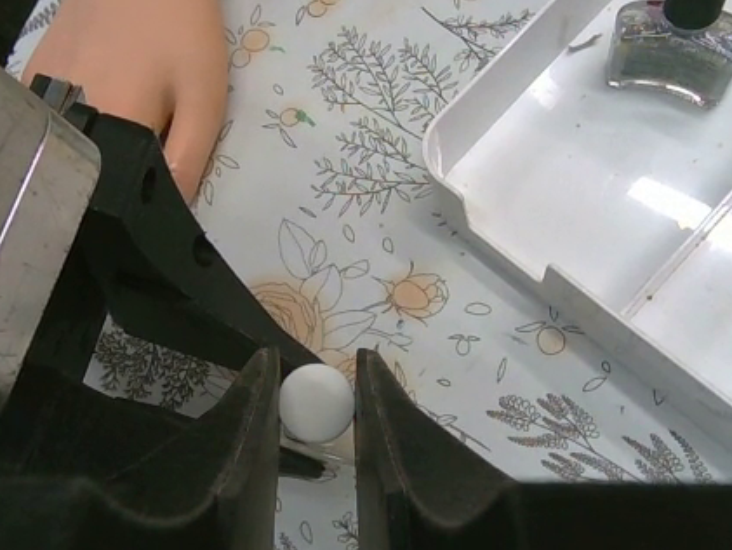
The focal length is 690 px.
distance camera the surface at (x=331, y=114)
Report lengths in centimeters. 26.8
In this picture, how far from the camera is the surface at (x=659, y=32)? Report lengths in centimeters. 21.5
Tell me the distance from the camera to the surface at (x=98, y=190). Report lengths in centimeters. 12.9
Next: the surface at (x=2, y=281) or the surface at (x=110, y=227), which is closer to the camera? surface at (x=2, y=281)
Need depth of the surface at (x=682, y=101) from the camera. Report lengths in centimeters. 23.9
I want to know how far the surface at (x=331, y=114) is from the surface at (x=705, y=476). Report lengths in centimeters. 17.8
